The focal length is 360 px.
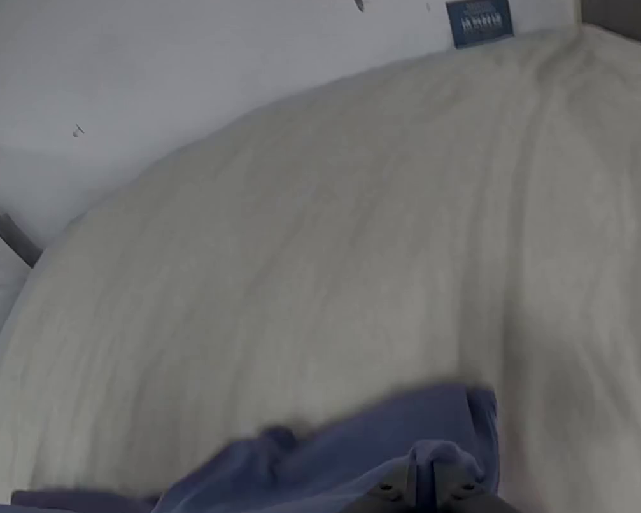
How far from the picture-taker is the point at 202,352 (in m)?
0.382

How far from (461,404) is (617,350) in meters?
0.125

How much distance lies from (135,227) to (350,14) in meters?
0.750

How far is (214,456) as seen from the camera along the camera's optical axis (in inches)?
11.20

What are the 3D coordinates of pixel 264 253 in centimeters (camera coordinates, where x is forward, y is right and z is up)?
(44.5, -6.9, 0.5)

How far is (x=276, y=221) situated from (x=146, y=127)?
2.952 feet

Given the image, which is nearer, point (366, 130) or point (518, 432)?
point (518, 432)

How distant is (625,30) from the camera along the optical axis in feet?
1.635

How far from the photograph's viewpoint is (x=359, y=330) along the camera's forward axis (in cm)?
30.7

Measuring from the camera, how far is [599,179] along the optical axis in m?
0.293

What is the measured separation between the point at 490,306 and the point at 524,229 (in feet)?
0.300

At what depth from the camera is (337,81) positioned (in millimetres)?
920

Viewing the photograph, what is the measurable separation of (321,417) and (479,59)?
0.738 m

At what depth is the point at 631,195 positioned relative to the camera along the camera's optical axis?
0.263m

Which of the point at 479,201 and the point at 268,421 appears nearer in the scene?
the point at 268,421

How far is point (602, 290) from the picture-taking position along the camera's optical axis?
8.76 inches

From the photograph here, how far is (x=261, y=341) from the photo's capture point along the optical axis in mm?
351

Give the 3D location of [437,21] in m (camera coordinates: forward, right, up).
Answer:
(0.858, 0.272, 0.672)

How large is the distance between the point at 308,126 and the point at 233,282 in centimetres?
39.0

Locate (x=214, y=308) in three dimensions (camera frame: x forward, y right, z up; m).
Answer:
(0.421, -0.127, -0.057)

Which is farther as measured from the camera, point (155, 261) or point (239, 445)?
point (155, 261)

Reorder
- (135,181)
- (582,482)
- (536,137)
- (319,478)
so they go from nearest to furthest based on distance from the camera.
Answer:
(582,482), (319,478), (536,137), (135,181)

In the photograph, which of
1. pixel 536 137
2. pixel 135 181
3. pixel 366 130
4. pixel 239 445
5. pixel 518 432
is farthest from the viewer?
pixel 135 181
